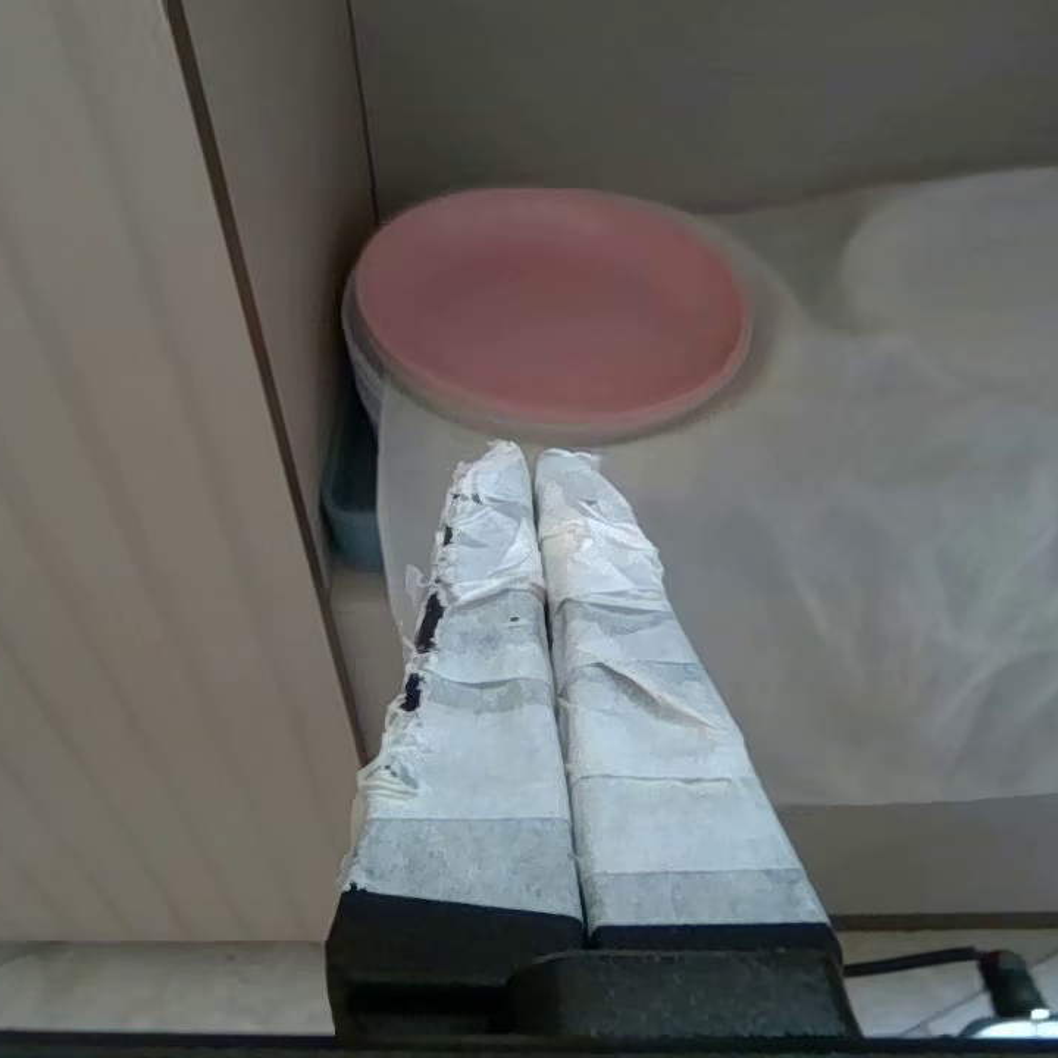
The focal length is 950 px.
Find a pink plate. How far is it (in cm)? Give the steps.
Location: (550, 303)
Endpoints: (355, 284), (749, 331)
Apparent size = sqrt((749 - 355)**2 + (331 - 284)**2) = 397 px
True size ~ 19.4 cm
Distance from the camera = focal length * true size / apparent size = 950 * 19.4 / 397 = 46.4 cm
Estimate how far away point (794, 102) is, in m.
0.608
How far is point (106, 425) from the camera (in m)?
0.355
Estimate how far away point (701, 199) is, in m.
0.657
